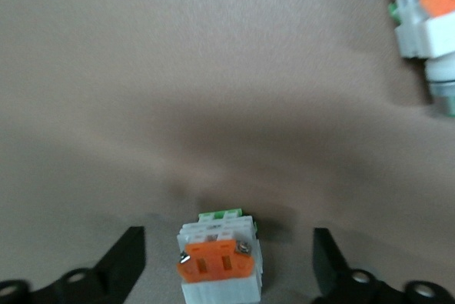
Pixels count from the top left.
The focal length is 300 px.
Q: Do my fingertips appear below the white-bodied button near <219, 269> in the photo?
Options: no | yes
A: no
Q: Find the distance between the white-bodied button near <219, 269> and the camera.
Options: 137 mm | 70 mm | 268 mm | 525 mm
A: 137 mm
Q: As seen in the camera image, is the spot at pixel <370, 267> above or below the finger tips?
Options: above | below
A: below
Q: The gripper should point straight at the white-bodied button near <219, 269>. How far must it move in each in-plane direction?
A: 3 mm to the left / 3 mm down
